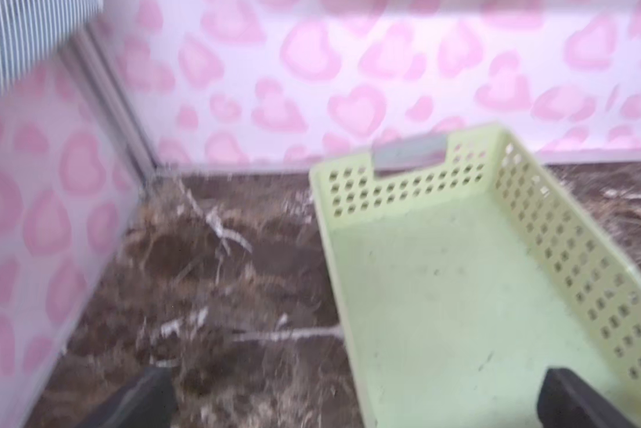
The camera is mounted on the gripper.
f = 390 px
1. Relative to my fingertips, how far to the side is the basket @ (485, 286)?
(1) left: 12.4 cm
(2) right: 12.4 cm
(2)
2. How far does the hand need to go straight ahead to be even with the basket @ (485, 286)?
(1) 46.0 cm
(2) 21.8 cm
(2)
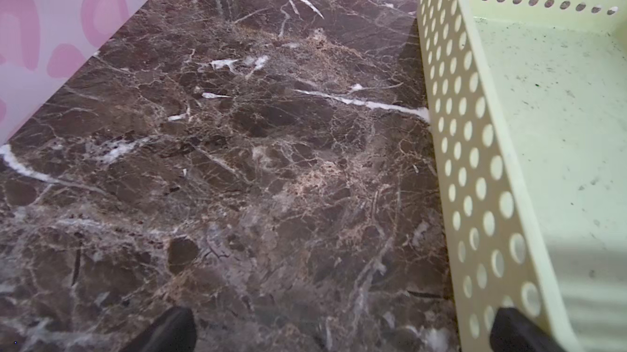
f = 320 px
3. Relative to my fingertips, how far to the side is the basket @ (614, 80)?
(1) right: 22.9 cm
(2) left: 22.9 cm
(1)
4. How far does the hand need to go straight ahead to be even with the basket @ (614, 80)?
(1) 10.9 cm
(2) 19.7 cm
(2)
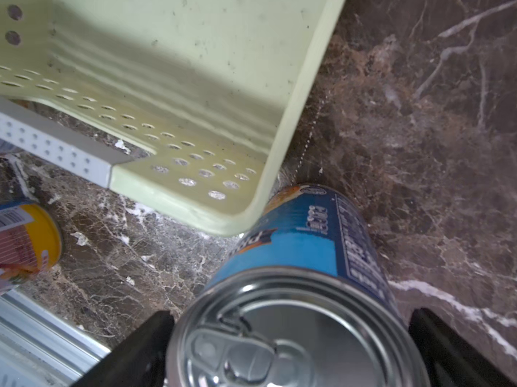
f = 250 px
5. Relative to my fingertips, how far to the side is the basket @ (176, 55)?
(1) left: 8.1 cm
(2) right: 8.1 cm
(1)
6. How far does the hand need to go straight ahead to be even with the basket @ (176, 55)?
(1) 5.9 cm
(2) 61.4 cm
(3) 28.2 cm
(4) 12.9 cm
(4)
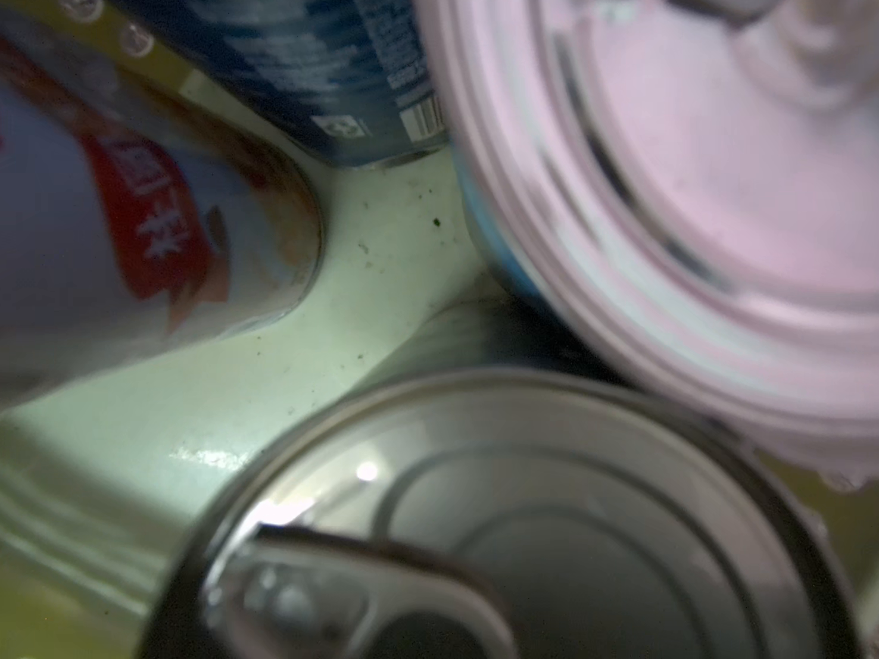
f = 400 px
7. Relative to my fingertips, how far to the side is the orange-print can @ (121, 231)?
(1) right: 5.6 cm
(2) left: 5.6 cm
(2)
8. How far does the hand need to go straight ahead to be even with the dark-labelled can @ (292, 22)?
0.8 cm
